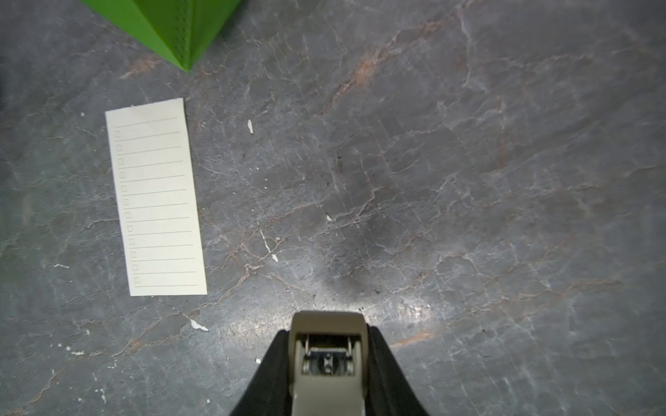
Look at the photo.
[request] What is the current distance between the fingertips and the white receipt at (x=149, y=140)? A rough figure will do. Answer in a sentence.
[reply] The Euclidean distance from the gripper fingertips to the white receipt is 19 cm.
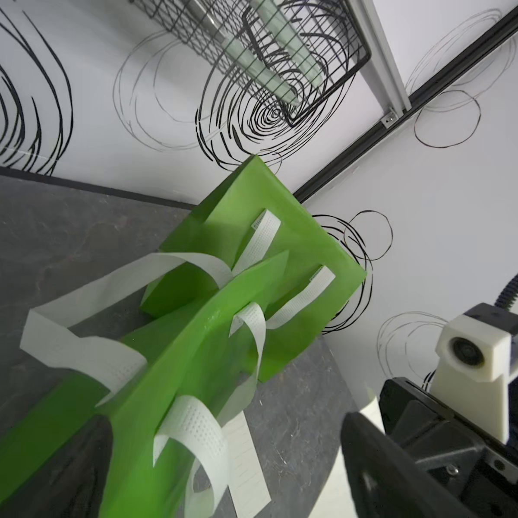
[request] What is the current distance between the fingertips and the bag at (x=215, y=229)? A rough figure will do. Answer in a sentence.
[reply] The Euclidean distance from the gripper fingertips to the bag at (x=215, y=229) is 29 cm.
